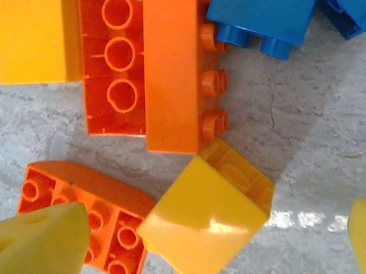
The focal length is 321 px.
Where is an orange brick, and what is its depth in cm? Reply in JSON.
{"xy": [105, 227], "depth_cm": 13.1}
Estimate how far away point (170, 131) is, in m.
0.109
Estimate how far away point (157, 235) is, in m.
0.113
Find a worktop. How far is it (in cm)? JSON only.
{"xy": [362, 144], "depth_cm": 12.4}
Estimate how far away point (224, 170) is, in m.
0.112
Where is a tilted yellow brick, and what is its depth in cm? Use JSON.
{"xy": [206, 226], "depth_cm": 10.8}
